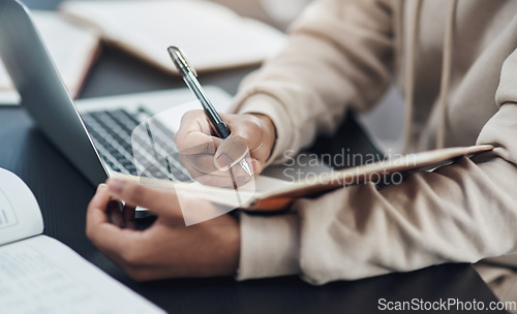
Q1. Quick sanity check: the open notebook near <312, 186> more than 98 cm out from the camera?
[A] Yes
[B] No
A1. B

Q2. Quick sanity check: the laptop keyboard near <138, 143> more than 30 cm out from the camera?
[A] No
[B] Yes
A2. B

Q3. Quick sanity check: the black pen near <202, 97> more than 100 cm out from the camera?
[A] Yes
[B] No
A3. B

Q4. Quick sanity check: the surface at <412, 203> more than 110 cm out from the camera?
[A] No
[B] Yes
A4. A

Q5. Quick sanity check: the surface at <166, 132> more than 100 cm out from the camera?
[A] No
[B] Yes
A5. A

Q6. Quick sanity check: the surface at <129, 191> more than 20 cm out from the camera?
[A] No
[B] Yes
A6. B

